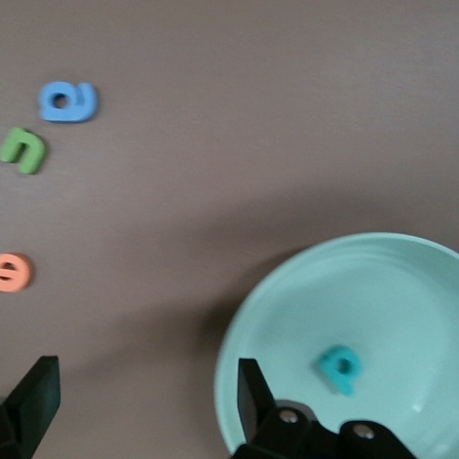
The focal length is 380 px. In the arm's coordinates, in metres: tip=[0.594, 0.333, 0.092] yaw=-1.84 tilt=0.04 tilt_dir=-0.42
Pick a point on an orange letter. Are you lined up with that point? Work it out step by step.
Orange letter: pixel (10, 272)
Spot straight below the gripper: (158, 311)
Offset right in the image ≈ -0.096 m
Offset up in the image ≈ 0.031 m
Image right, in the arm's axes = (cos(yaw), sin(yaw)) = (cos(-1.84), sin(-1.84)) = (-0.266, -0.964)
Image up, in the arm's axes = (-sin(yaw), cos(yaw)) = (0.964, -0.266)
Move = offset right × image right + offset up × image up = -0.096 × (-0.266, -0.964) + 0.031 × (0.964, -0.266) = (0.055, 0.084) m
New position = tip + move = (0.594, 0.333) + (0.055, 0.084) = (0.649, 0.417) m
Distance to move = √(0.055² + 0.084²) = 0.100 m
Lined up (within 0.02 m)? 0.100 ≥ 0.02, so no
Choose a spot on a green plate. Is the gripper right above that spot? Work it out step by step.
Green plate: pixel (406, 292)
Spot straight below the gripper: (158, 311)
Offset right in the image ≈ 0.170 m
Offset up in the image ≈ 0.012 m
Image right, in the arm's axes = (cos(yaw), sin(yaw)) = (cos(-1.84), sin(-1.84)) = (-0.266, -0.964)
Image up, in the arm's axes = (-sin(yaw), cos(yaw)) = (0.964, -0.266)
Move = offset right × image right + offset up × image up = 0.170 × (-0.266, -0.964) + 0.012 × (0.964, -0.266) = (-0.034, -0.167) m
New position = tip + move = (0.594, 0.333) + (-0.034, -0.167) = (0.560, 0.166) m
Distance to move = √((-0.034)² + (-0.167)²) = 0.170 m
Lined up (within 0.02 m)? 0.170 ≥ 0.02, so no
